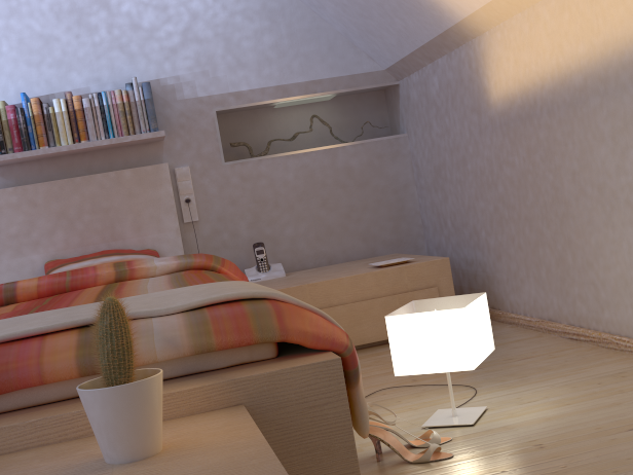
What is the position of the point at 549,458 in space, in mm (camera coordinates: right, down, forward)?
(537, 509, 2094)

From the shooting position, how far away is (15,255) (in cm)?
449

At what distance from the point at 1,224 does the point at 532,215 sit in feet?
8.38

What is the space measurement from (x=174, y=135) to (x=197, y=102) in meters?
0.21

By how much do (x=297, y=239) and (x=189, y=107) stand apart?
0.89m

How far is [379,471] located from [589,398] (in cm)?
71

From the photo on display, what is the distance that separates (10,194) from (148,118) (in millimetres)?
774

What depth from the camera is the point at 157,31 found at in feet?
15.5

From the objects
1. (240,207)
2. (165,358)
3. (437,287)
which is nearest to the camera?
(165,358)

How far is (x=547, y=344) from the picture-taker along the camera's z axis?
3397mm

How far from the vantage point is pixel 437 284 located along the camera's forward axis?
13.3ft

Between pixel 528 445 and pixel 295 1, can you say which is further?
pixel 295 1

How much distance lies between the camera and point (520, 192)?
3.70m

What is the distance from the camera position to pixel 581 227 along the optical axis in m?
3.25

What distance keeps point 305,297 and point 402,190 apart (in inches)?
50.7

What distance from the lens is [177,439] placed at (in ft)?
5.18

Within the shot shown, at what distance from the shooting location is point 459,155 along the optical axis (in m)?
4.28

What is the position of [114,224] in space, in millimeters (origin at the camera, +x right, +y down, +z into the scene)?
(-1017, -64, 4587)

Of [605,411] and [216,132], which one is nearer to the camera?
[605,411]

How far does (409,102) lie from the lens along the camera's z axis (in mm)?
4868

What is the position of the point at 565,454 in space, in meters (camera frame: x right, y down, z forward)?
(0.58, 0.50, 2.10)

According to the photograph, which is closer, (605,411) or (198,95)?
(605,411)

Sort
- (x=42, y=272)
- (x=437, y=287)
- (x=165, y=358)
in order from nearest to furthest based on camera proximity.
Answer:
(x=165, y=358) → (x=437, y=287) → (x=42, y=272)
